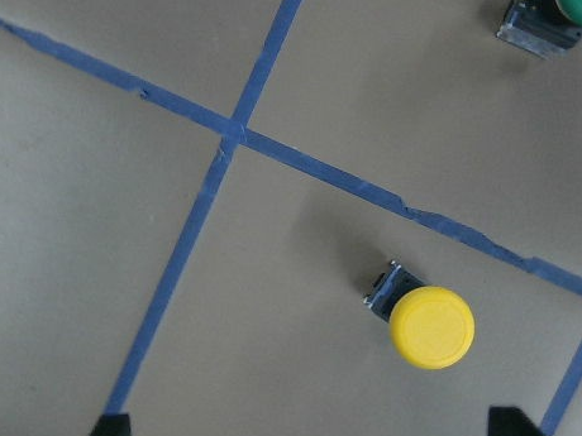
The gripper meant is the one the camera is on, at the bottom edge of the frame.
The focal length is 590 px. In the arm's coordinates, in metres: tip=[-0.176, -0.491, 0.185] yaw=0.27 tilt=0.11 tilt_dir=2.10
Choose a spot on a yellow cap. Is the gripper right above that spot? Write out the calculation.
Yellow cap: pixel (432, 326)
Where the gripper would land: (292, 307)
Error right in the image ≈ 0.065 m
Error up in the image ≈ 0.001 m
Image right, in the arm's axes = (cos(yaw), sin(yaw)) = (cos(0.27), sin(0.27)) = (0.964, 0.267)
Image up, in the arm's axes = (-sin(yaw), cos(yaw)) = (-0.267, 0.964)
Move = error right × image right + error up × image up = 0.065 × (0.964, 0.267) + 0.001 × (-0.267, 0.964) = (0.062, 0.018) m
New position = tip + move = (-0.176, -0.491) + (0.062, 0.018) = (-0.114, -0.473) m
Distance to move = √(0.062² + 0.018²) = 0.065 m
Lined up (within 0.02 m)? 0.065 ≥ 0.02, so no
